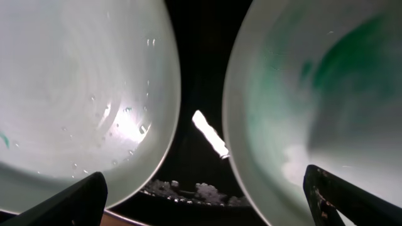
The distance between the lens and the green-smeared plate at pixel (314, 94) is 98 mm.
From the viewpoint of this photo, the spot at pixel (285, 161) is 114 mm away.
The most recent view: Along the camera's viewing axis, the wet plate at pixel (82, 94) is 119 mm out.
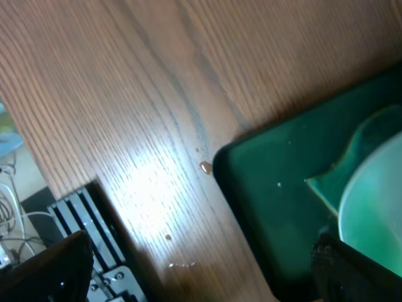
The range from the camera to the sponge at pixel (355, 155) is 274 mm.
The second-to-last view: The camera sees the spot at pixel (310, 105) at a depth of 101 mm.
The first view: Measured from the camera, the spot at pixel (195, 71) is 107 mm away.
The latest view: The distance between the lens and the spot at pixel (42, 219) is 1285 mm.
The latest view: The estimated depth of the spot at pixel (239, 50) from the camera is 301 mm.
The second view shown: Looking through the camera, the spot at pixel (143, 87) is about 319 mm away.
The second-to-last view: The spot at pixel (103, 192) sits 96 mm from the camera.
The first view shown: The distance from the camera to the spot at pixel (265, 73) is 97 mm.
